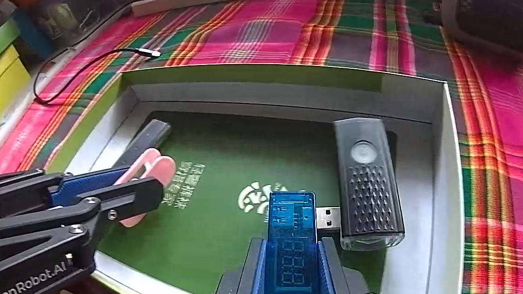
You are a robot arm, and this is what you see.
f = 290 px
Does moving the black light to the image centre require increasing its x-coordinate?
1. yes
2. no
2. no
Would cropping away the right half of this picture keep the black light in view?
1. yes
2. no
2. no
